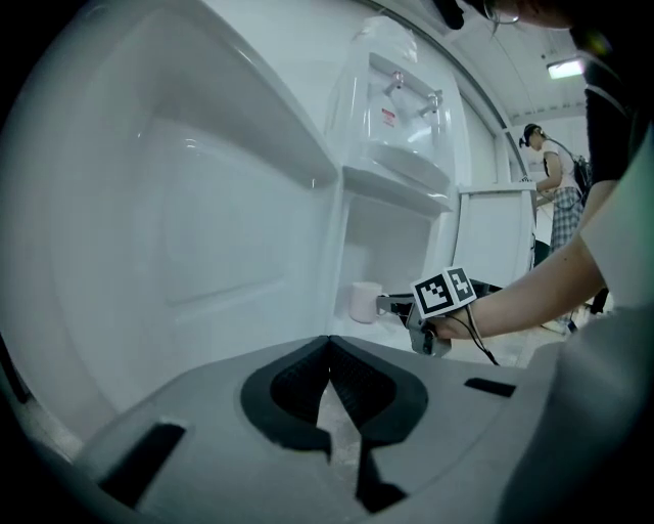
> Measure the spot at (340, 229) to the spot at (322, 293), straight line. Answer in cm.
11.1 centimeters
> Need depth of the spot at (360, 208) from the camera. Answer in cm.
27.7 centimeters
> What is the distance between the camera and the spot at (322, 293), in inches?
9.6 inches
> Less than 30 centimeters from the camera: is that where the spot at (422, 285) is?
yep
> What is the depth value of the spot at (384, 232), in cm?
30.4 centimeters
